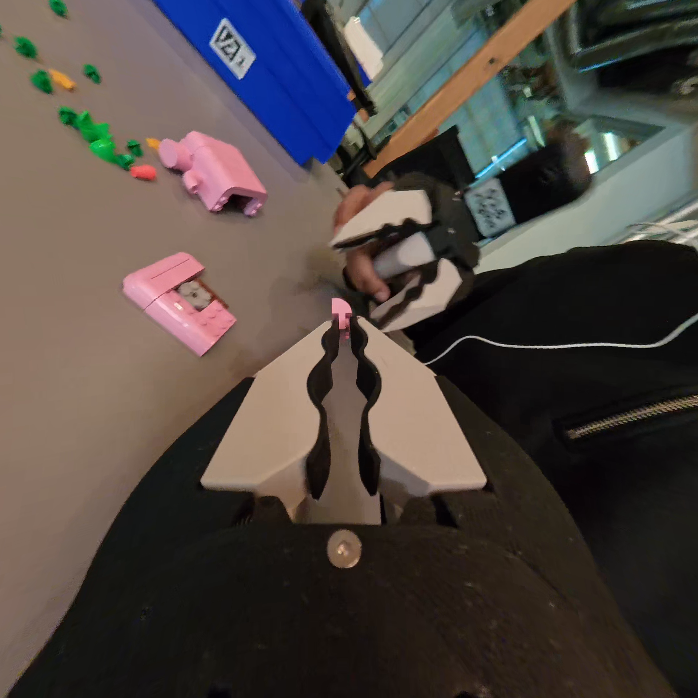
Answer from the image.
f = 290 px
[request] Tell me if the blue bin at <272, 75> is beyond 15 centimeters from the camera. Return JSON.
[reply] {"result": true}
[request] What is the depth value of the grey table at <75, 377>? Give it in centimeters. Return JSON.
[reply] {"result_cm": 10.6}
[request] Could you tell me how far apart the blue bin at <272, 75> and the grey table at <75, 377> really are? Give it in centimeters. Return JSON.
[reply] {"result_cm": 41.2}
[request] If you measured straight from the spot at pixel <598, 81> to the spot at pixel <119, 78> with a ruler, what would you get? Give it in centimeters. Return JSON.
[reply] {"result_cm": 491.3}
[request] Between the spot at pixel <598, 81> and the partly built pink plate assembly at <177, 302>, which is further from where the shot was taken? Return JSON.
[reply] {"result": "spot at pixel <598, 81>"}
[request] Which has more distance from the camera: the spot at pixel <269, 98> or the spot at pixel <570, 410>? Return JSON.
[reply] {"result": "spot at pixel <269, 98>"}
